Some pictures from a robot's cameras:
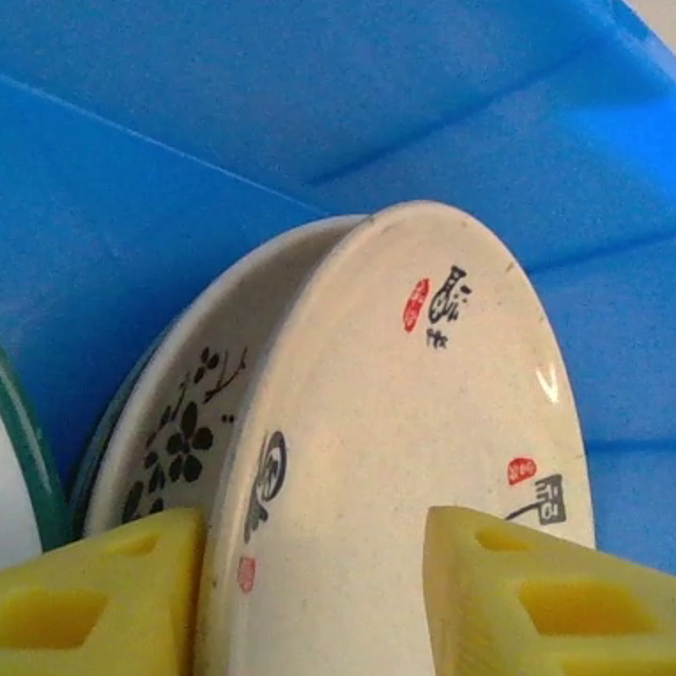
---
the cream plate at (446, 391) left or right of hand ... right
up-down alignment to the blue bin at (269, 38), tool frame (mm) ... up by 57
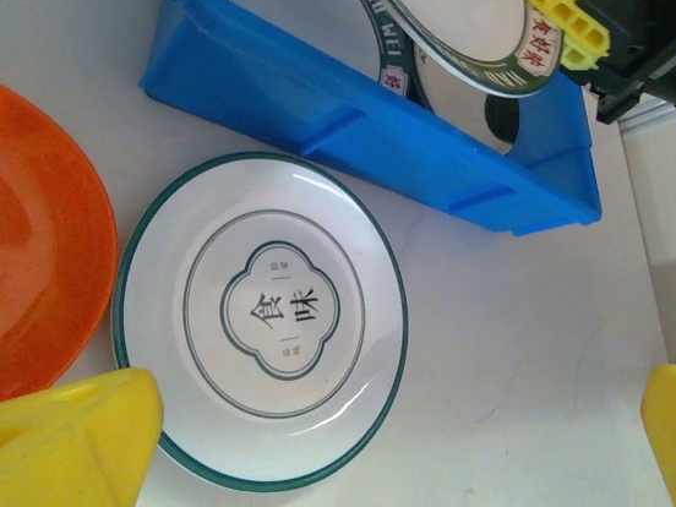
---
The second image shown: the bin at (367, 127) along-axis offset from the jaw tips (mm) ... 199
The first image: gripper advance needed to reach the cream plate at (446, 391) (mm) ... 59
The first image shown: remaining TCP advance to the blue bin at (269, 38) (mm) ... 65
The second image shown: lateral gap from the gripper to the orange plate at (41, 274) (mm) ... left by 147
